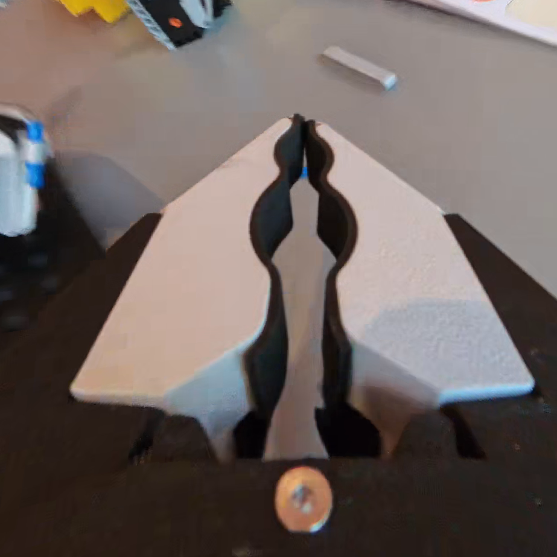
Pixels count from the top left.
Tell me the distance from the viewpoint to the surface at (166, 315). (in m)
approximately 0.080 meters
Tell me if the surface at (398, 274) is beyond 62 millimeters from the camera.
yes
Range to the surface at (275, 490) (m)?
approximately 0.058 meters
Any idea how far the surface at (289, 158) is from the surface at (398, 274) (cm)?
approximately 4.9 centimeters
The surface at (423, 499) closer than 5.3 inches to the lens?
yes
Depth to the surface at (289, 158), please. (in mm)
approximately 118 millimeters
